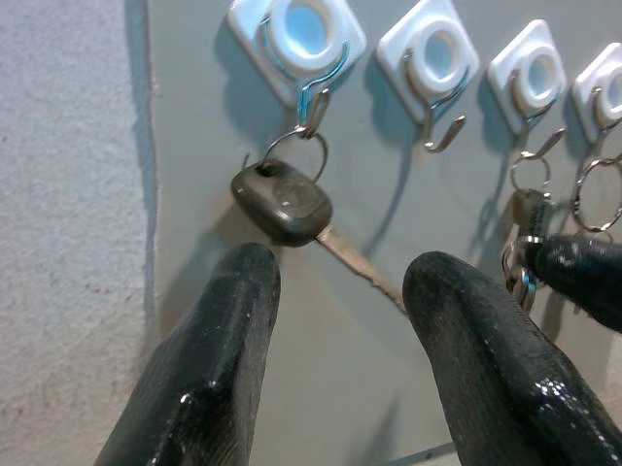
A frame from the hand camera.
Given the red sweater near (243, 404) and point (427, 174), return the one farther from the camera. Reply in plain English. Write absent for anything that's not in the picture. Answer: absent
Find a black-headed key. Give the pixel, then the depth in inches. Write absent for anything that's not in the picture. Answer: (283, 203), 5.1 inches
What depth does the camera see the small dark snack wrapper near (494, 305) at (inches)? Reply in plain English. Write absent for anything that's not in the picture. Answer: absent
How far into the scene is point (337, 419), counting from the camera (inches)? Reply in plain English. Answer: The distance between the lens and point (337, 419) is 7.3 inches.
